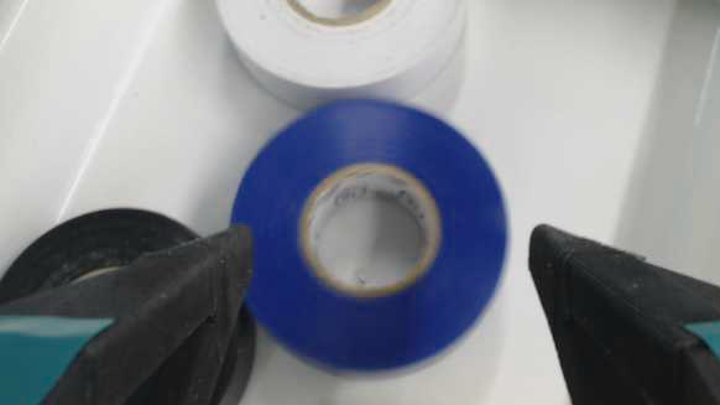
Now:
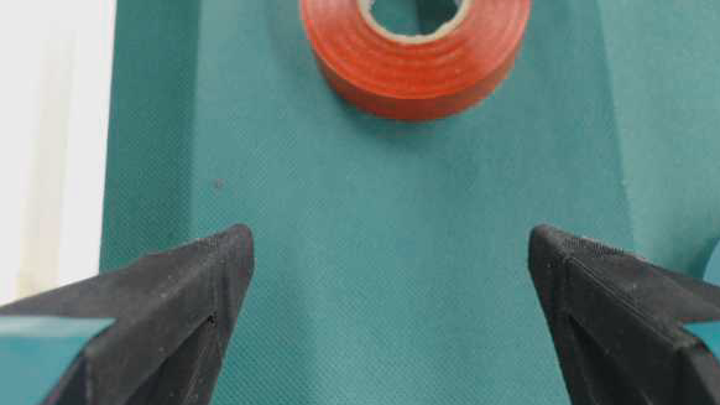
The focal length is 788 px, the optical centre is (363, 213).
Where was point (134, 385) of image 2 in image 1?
on the gripper
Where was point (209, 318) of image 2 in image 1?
on the gripper
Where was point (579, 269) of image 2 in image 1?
on the gripper
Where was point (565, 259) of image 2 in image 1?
on the gripper
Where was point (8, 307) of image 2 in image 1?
on the gripper
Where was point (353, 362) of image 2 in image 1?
out of view
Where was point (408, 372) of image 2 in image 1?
out of view
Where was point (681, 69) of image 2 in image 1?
out of view
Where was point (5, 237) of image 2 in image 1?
out of view
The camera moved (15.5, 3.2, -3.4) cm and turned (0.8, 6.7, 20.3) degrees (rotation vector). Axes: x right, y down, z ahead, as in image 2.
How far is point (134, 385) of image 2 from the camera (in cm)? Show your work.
Same point in image 1: it moves with the camera, so can't triangulate
Estimated depth ≈ 11.6 cm
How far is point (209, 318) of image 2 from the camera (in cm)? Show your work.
Same point in image 1: it moves with the camera, so can't triangulate
Estimated depth ≈ 14.5 cm
